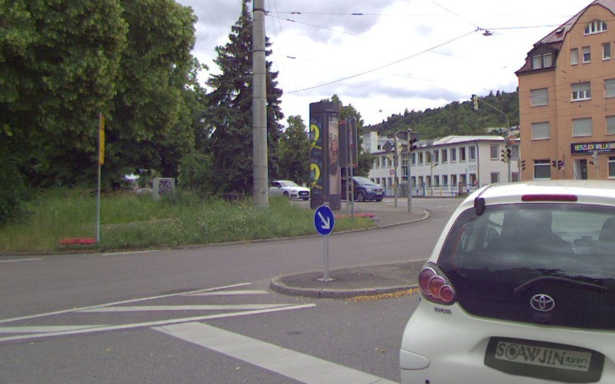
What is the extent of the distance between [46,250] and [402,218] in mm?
11184

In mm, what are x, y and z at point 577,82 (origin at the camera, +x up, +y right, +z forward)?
(9749, 24898, 51519)

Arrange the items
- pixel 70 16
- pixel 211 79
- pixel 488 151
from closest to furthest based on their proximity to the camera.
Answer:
1. pixel 70 16
2. pixel 211 79
3. pixel 488 151

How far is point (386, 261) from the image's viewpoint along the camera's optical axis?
919cm

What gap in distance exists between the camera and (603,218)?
2927 millimetres

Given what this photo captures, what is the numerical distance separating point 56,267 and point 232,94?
2320 cm

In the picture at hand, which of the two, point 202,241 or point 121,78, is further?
point 121,78

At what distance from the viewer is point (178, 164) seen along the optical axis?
107 ft

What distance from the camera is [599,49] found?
50.0m

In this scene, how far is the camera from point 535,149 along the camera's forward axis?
54.7 metres

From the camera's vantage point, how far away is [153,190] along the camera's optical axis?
110 ft

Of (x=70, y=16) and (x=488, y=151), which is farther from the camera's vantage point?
(x=488, y=151)

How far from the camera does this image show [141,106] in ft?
64.3

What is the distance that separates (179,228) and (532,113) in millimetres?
47030

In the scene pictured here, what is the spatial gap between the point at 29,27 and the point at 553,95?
161ft

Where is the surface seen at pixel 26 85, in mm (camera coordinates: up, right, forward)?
(2770, -7482, 15972)

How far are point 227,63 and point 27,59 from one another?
55.6 ft

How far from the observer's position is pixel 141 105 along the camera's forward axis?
1962 cm

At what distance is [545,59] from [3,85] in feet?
165

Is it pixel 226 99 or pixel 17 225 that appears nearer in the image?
pixel 17 225

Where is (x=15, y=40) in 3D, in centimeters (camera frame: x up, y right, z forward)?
(353, -699, 1431)

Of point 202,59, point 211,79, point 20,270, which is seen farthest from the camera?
point 202,59

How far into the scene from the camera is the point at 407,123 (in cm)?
2440
